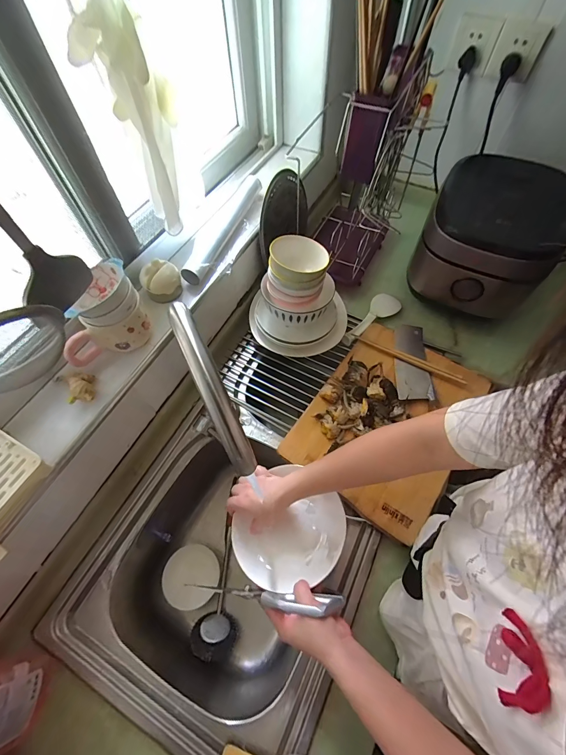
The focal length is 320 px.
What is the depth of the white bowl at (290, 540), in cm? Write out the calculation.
Edges: (234, 554), (346, 528)
True size parallel to the image plane ≈ 17.7 cm
Apparent size = √((346 - 234)² + (554 - 528)²) = 115 px
Depth = focal length × true size / apparent size = 320 × 17.7 / 115 = 49.3 cm
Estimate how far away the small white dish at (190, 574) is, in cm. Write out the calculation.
Edges: (191, 543), (190, 611)
True size parallel to the image plane ≈ 13.8 cm
Apparent size = √((191 - 190)² + (611 - 543)²) = 68 px
Depth = focal length × true size / apparent size = 320 × 13.8 / 68 = 64.9 cm
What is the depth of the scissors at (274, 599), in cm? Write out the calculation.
Edges: (185, 585), (343, 598)
True size parallel to the image plane ≈ 21.3 cm
Apparent size = √((343 - 185)² + (598 - 585)²) = 159 px
Depth = focal length × true size / apparent size = 320 × 21.3 / 159 = 42.9 cm
